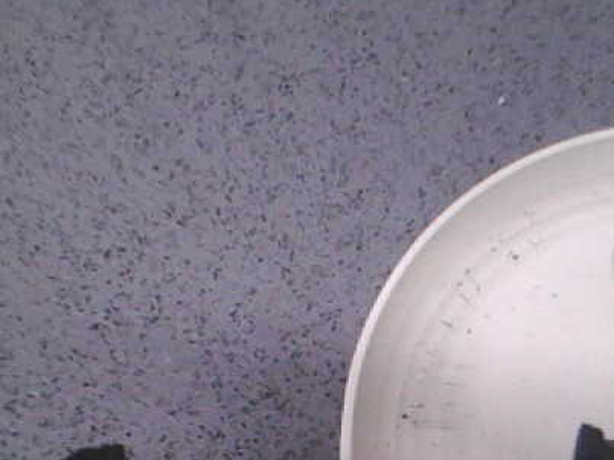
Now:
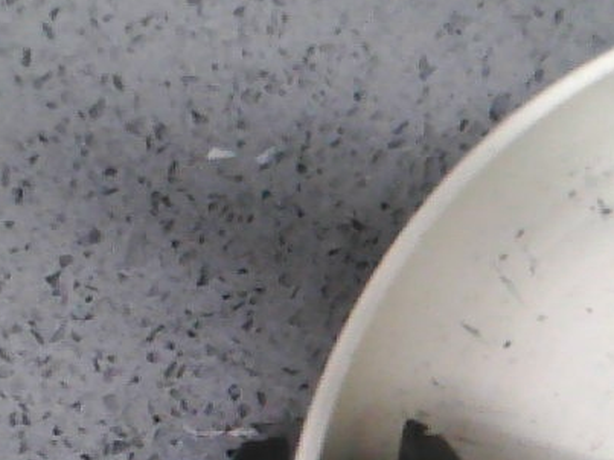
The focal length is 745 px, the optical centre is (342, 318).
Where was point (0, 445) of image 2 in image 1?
[208, 397]
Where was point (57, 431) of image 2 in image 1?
[237, 389]
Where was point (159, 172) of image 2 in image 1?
[284, 256]
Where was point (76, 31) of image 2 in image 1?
[241, 193]
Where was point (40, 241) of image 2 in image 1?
[225, 295]
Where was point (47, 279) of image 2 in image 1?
[230, 313]
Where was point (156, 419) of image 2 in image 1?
[288, 379]
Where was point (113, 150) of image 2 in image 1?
[261, 247]
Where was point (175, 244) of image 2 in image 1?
[294, 290]
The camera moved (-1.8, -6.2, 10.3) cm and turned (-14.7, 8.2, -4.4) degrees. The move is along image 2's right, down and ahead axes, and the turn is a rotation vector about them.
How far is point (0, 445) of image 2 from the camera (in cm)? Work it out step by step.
Same point in image 1: (208, 397)
Lens distortion: small
Corrected for the turn = (208, 397) rotated by (14.7, -8.2, 4.4) degrees = (94, 189)
Parallax in y = 189 - 445 = -256 px
Pixels from centre = 189 - 318 = -129 px
Depth = (focal length × move down - pixels from centre × move ahead) / parallax = (745 × (-6.2) - (-129) × 10.3) / (-256) = (-4619 - (-1328.7)) / (-256) = -3290.3 / (-256) = 12.9 cm
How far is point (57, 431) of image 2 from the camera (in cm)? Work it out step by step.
Same point in image 1: (237, 389)
Lens distortion: small
Corrected for the turn = (237, 389) rotated by (14.7, -8.2, 4.4) degrees = (125, 183)
Parallax in y = 183 - 431 = -248 px
Pixels from centre = 183 - 318 = -135 px
Depth = (focal length × move down - pixels from centre × move ahead) / parallax = (745 × (-6.2) - (-135) × 10.3) / (-248) = (-4619 - (-1390.5)) / (-248) = -3228.5 / (-248) = 13.0 cm
